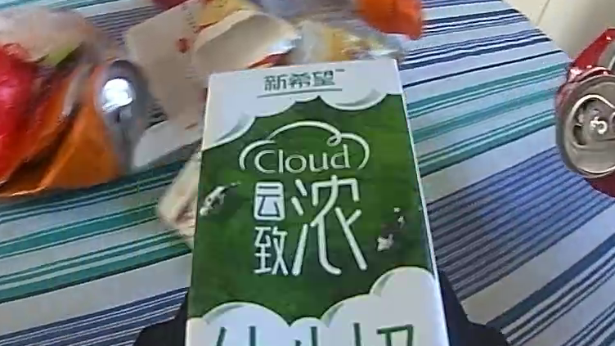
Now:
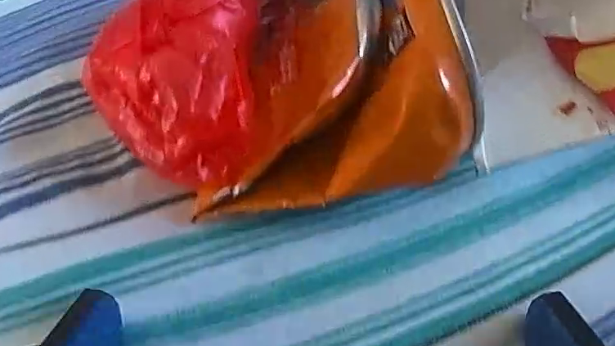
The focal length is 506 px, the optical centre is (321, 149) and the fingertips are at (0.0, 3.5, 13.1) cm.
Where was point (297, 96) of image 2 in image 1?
[34, 135]
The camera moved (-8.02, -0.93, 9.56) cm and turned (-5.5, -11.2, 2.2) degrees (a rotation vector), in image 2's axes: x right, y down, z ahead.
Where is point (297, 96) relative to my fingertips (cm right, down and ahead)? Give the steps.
In image 1: (34, 135)
Lens distortion: too large to triangulate
Estimated depth ≈ 11.6 cm
Right of the camera = (x - centre x) * depth / focal length = (297 - 321) * 11.6 / 506 = -0.6 cm
Down from the camera = (y - centre y) * depth / focal length = (96 - 149) * 11.6 / 506 = -1.2 cm
From the fingertips = (right, down, depth) - fingertips = (-0.6, -1.2, 11.6) - (0.0, 3.5, 13.1) = (-0.6, -4.7, -1.5) cm
If I closed now, would that point be between the fingertips? no
